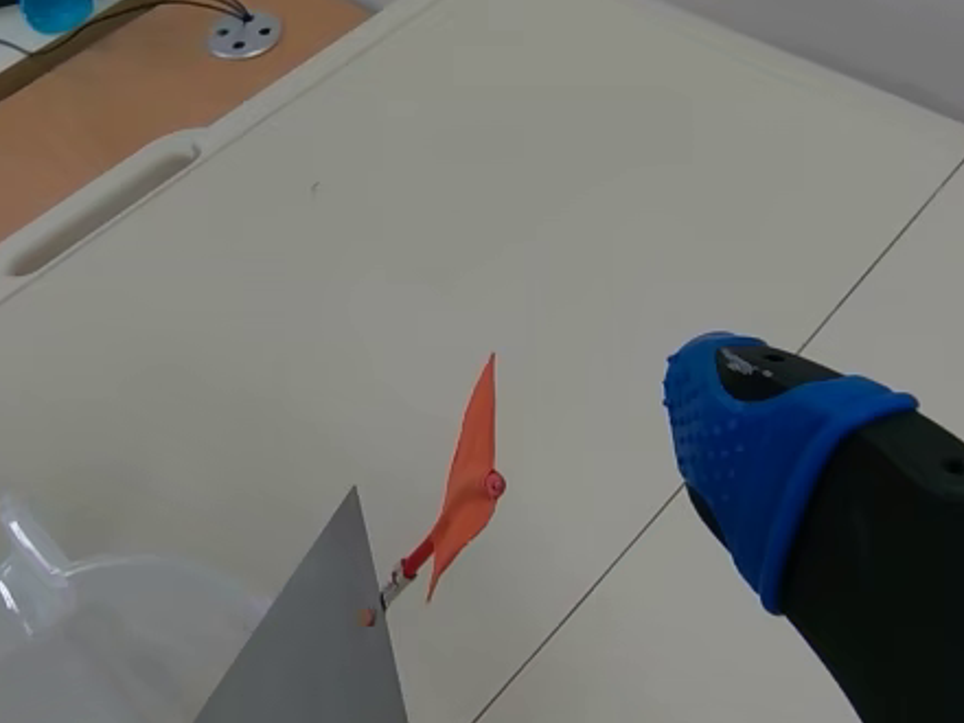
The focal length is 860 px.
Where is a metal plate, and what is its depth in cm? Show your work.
Position in the image: (235, 38)
Edges: (209, 35), (279, 35)
Apparent size = 279 - 209 = 70 px
Real size ≈ 7.2 cm
Depth = focal length · real size / apparent size = 860 · 7.2 / 70 = 88.5 cm
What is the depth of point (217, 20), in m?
0.862
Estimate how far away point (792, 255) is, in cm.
33.6
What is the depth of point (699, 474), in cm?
10.5
